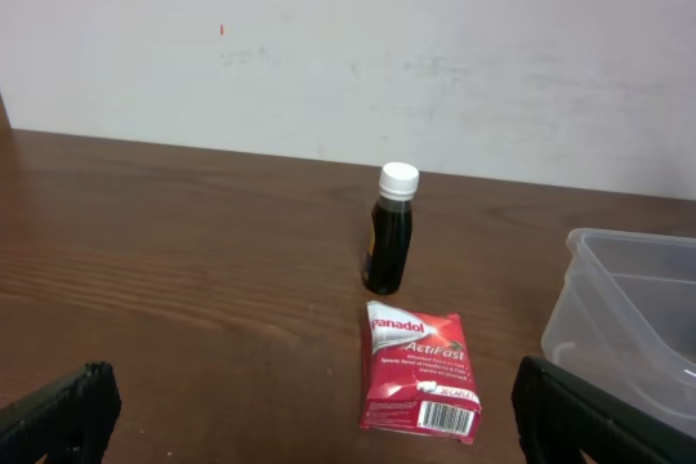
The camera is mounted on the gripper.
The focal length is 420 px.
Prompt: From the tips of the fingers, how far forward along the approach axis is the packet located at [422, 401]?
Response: roughly 10.9 cm

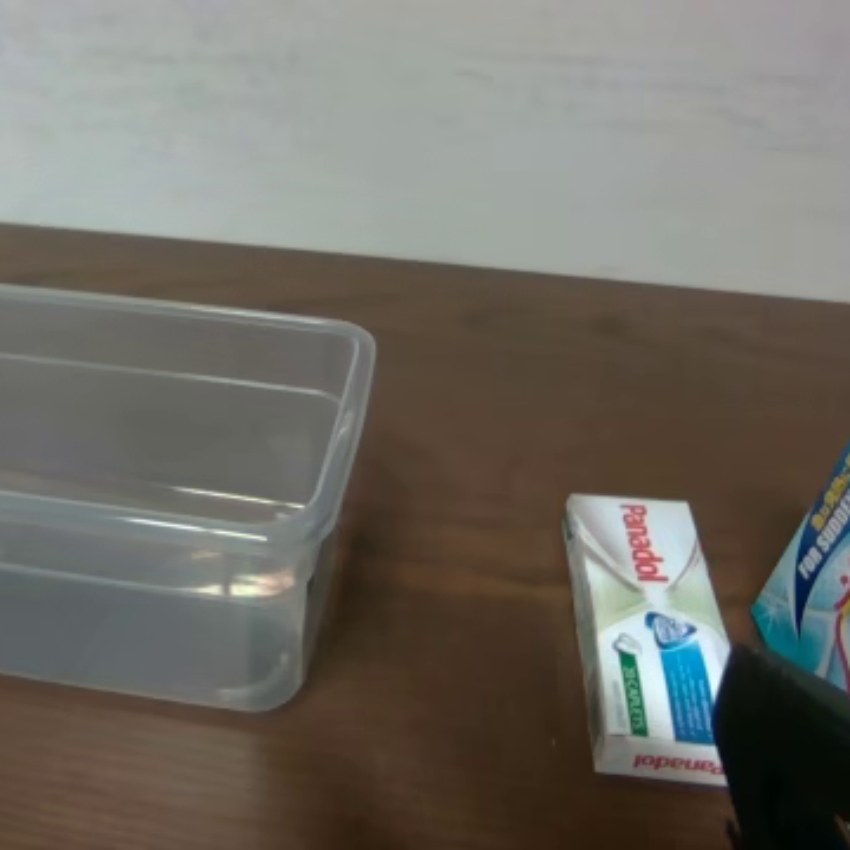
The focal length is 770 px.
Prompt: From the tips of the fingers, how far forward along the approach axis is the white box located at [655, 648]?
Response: roughly 14.3 cm

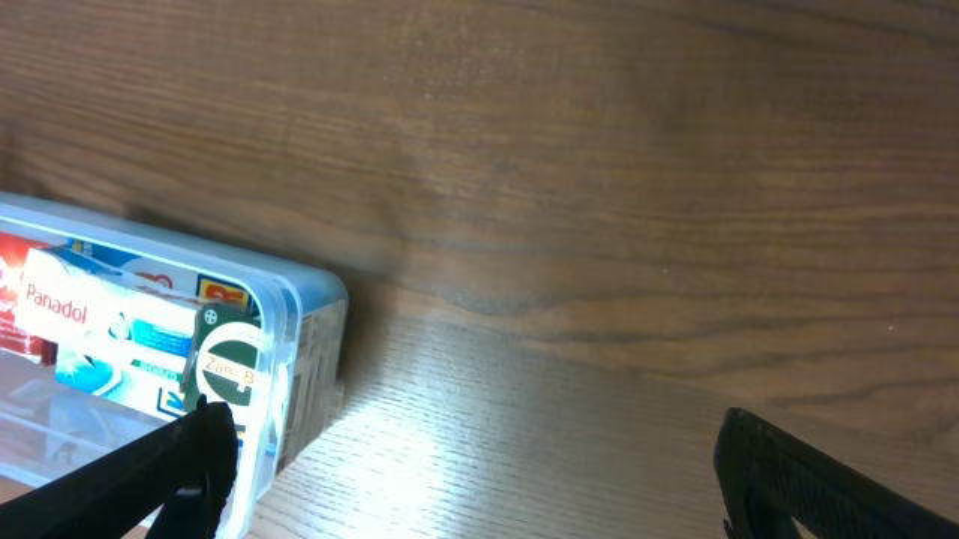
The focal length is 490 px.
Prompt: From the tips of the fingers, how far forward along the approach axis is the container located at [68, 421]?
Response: roughly 17.9 cm

